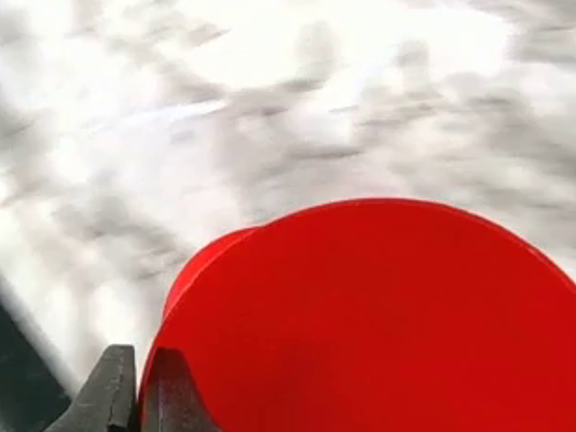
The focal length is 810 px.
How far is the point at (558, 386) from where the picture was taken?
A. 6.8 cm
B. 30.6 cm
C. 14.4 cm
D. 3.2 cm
C

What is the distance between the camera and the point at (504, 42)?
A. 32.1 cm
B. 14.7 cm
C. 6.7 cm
A

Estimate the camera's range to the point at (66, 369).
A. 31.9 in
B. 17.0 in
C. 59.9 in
B

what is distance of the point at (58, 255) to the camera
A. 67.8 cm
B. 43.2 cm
B

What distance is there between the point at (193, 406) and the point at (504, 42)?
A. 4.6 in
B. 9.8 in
B

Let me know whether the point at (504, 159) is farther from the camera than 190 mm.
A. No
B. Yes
B

